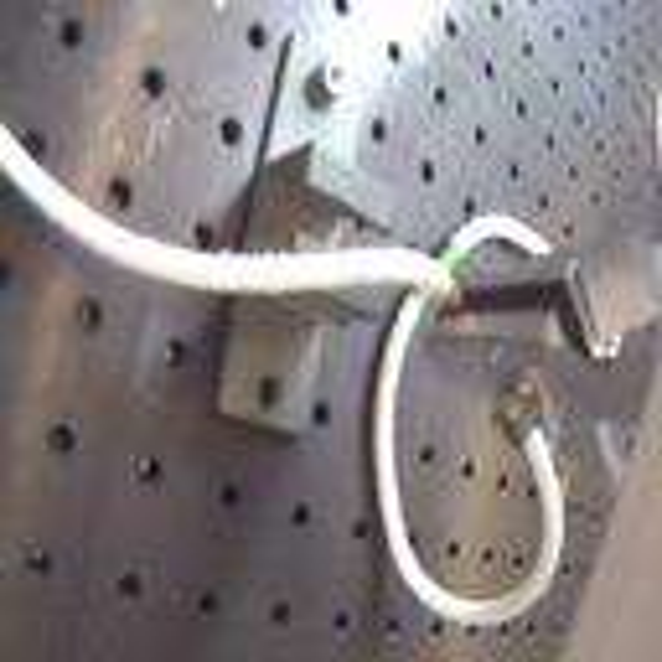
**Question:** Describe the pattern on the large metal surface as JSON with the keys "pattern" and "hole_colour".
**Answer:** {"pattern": "rows of round holes", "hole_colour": "black"}

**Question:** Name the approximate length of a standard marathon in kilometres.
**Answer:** About 42.2 kilometres

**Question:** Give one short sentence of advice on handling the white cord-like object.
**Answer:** Move it gently and avoid kinking it or pulling it hard against the fixtures.

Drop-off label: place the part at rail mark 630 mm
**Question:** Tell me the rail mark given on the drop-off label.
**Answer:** 630 mm

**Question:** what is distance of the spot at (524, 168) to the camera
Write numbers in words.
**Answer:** Twenty-three centimetres.

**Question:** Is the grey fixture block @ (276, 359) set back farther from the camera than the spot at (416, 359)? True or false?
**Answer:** False.

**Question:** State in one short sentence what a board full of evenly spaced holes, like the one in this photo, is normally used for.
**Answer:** It is used for mounting parts and fixtures at chosen positions.

